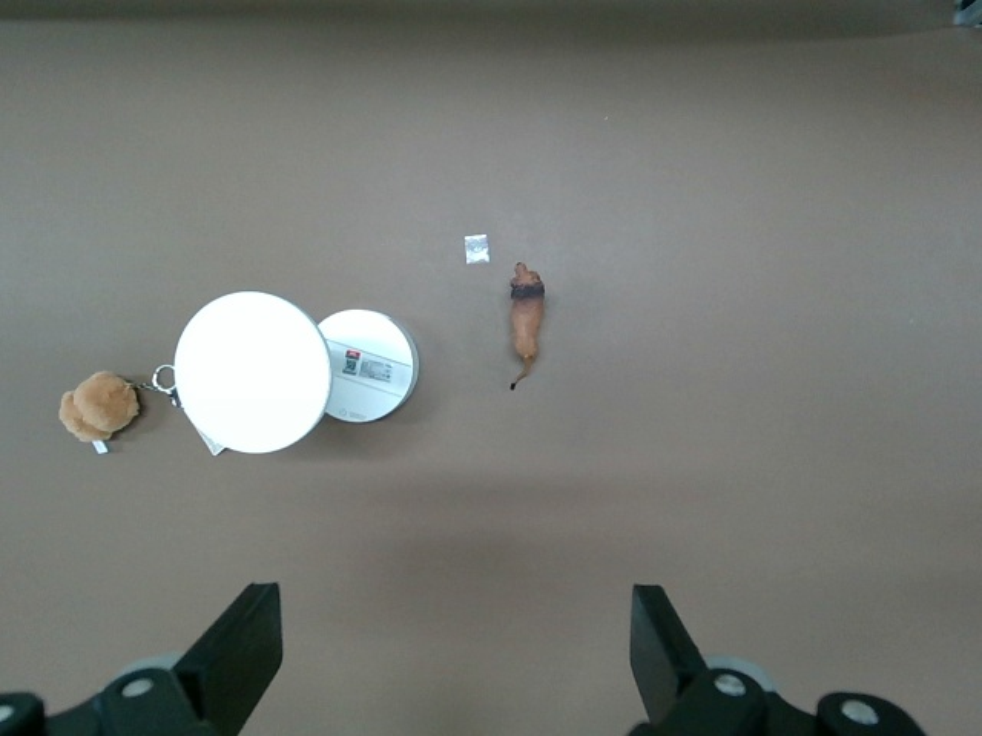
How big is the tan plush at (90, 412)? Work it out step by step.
Real span ≈ 7.5 cm
Edges: (68, 428), (130, 386)
Apparent span = √((130 − 68)² + (428 − 386)²) = 75 px
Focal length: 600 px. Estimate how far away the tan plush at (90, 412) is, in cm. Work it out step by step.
Distance from the camera = focal length × real span ÷ apparent span = 600 × 7.5 ÷ 75 = 60.0 cm
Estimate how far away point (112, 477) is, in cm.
66.3
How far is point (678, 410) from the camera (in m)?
0.64
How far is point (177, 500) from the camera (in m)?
0.66
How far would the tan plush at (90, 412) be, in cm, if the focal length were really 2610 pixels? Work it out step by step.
Distance from the camera = focal length × real span ÷ apparent span = 2610 × 7.5 ÷ 75 = 261.0 cm
